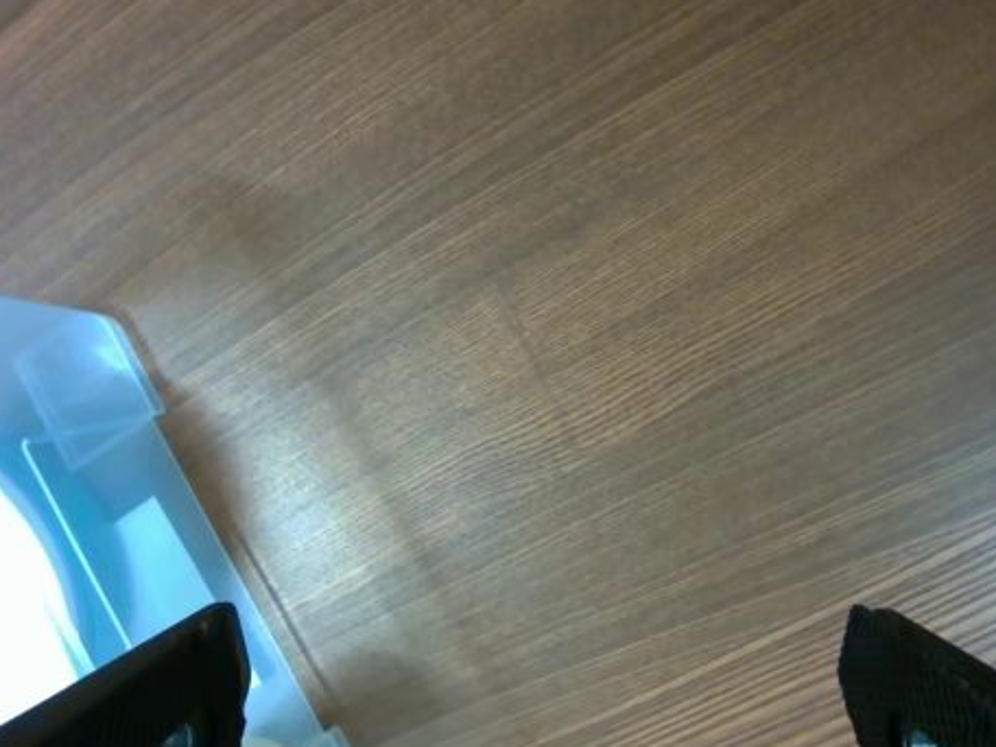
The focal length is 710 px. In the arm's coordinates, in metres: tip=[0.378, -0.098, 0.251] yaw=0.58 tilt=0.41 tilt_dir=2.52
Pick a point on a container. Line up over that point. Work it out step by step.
Container: at (7, 378)
Going straight down, the gripper lands at: (645, 428)
Offset right in the picture ≈ -0.278 m
Offset up in the picture ≈ 0.024 m
Picture right, in the arm's axes = (cos(yaw), sin(yaw)) = (cos(0.58), sin(0.58)) = (0.836, 0.548)
Picture up, in the arm's axes = (-sin(yaw), cos(yaw)) = (-0.548, 0.836)
Move = offset right * picture right + offset up * picture up = -0.278 * (0.836, 0.548) + 0.024 * (-0.548, 0.836) = (-0.246, -0.132) m
New position = tip + move = (0.378, -0.098) + (-0.246, -0.132) = (0.132, -0.230) m
Length of the move = sqrt((-0.246)^2 + (-0.132)^2) = 0.279 m
Lined up before moving (within 0.02 m)? 0.279 >= 0.02, so no
